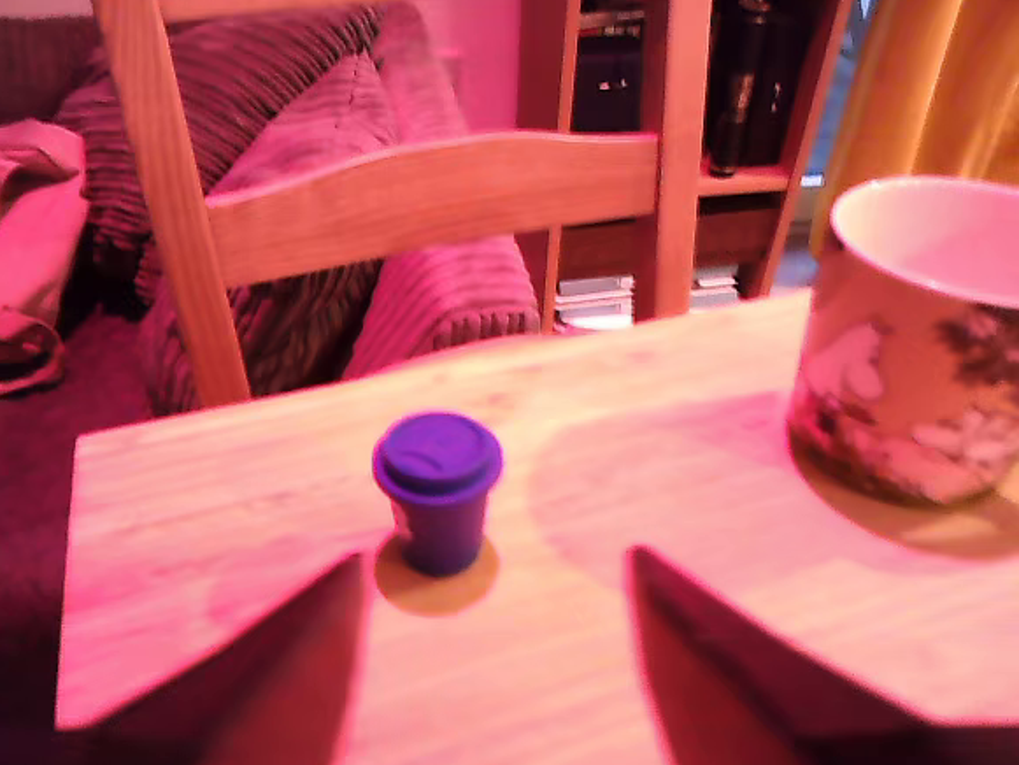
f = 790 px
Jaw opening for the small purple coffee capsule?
Approximately 0.031 m.
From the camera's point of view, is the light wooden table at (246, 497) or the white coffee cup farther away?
The farther one is the light wooden table.
